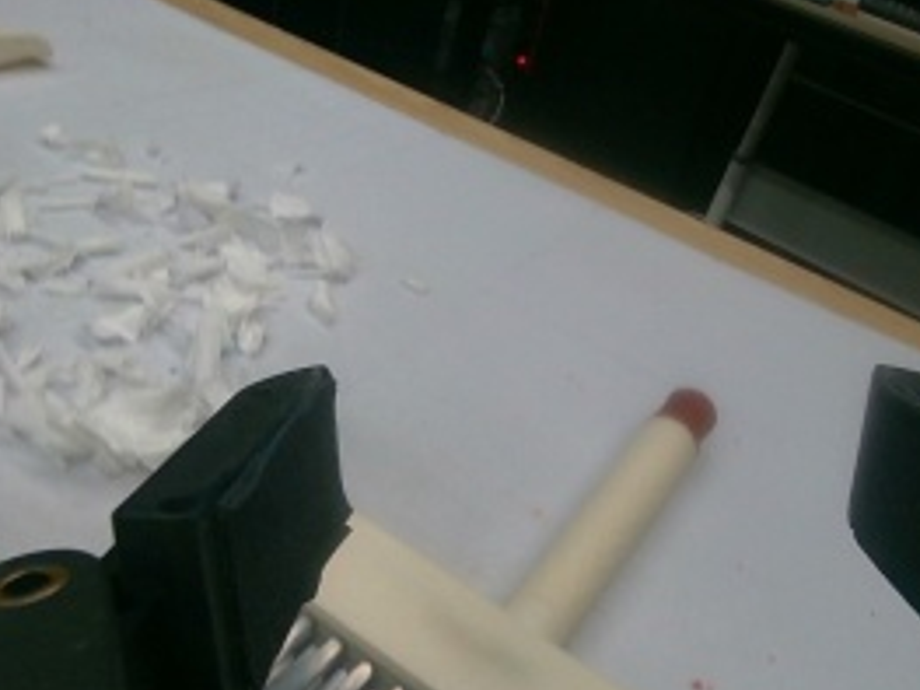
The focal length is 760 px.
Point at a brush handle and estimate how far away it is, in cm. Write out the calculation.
Location: (610, 513)
Edge pixels: (592, 493), (643, 531)
Apparent size = √((643 − 592)² + (531 − 493)²) = 64 px
Physical size ≈ 2.2 cm
Depth = focal length × physical size / apparent size = 760 × 2.2 / 64 = 26.1 cm
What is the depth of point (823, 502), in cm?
30.5
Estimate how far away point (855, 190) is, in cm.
159.6
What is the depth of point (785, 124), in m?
1.580
